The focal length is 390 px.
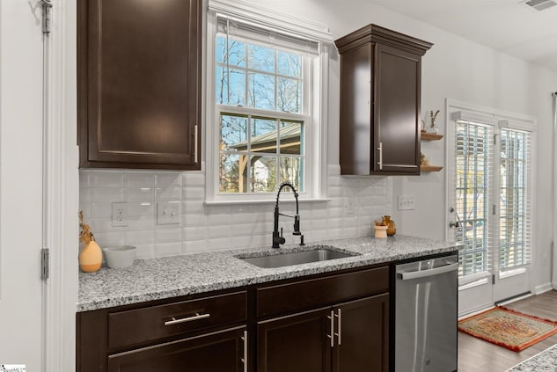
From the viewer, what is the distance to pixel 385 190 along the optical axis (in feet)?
10.7

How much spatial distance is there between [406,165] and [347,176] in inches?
17.8

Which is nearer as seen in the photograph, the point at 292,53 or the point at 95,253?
the point at 95,253

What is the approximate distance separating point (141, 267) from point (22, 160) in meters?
0.83

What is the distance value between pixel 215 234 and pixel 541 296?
14.6 ft

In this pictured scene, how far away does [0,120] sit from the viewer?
131 cm

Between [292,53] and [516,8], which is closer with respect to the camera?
[292,53]

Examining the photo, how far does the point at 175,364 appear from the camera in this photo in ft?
5.30

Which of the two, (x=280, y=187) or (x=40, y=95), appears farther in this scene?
(x=280, y=187)

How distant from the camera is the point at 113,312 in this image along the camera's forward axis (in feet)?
4.90

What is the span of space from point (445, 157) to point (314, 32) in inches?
73.3

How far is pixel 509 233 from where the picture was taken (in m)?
4.60

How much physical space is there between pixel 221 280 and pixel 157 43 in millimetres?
1168

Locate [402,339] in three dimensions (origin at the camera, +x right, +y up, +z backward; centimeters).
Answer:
(77, -95, -241)

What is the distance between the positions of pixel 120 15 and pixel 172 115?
0.50 m

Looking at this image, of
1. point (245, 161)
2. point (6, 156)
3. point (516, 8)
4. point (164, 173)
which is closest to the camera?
point (6, 156)

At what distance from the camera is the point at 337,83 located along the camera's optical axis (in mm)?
2980

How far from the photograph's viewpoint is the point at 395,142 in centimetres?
286

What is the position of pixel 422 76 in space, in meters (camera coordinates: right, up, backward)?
(1.32, 1.00, -3.55)

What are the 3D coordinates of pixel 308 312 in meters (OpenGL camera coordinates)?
(0.15, -0.65, -2.00)

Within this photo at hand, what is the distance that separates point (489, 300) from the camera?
4.27 meters

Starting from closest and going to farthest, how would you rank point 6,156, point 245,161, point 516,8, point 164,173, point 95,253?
point 6,156 < point 95,253 < point 164,173 < point 245,161 < point 516,8

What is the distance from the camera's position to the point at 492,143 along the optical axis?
4.31m
